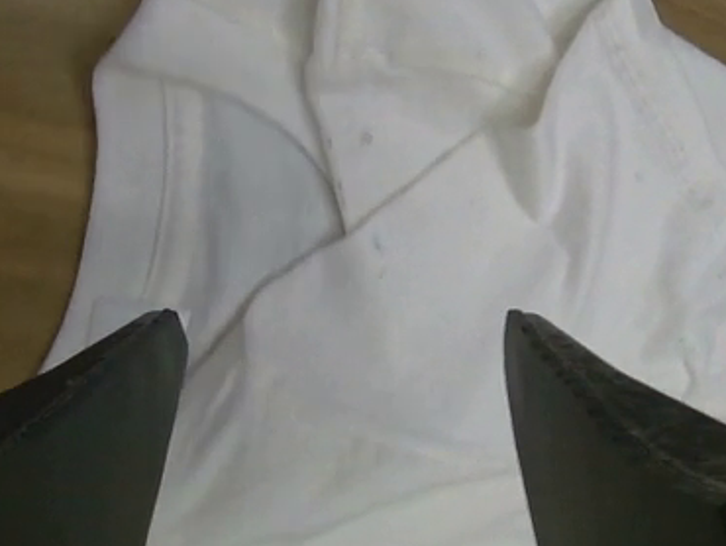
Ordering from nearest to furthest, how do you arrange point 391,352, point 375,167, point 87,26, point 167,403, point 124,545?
point 124,545 → point 167,403 → point 87,26 → point 375,167 → point 391,352

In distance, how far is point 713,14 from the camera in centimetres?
30.1

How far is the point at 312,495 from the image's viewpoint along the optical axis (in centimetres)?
27.0

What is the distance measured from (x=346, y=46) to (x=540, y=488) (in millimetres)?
151

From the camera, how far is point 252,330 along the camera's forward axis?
24.4 cm

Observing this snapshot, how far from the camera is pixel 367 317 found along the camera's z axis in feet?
0.86

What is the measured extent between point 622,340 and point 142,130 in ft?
0.69

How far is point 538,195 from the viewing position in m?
0.28

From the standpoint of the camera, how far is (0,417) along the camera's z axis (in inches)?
3.67

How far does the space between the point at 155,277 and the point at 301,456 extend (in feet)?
0.27

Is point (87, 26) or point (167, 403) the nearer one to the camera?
point (167, 403)

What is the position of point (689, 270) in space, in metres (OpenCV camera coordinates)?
(0.140, -0.001, 0.326)

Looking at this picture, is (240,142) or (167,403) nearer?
(167,403)

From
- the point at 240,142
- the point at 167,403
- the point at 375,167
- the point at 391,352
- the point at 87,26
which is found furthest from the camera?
the point at 391,352

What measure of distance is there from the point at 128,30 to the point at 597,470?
169 mm

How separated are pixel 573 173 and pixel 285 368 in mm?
126

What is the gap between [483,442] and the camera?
0.989 ft

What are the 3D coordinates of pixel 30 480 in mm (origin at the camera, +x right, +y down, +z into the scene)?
(-37, 23, 85)

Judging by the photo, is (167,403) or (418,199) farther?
(418,199)

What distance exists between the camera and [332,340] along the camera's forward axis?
25.8 cm

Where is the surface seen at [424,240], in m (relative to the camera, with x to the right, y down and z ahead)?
(0.021, -0.011, 0.264)

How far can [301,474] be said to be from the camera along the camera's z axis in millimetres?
266

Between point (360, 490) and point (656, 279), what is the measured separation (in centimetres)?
15.0
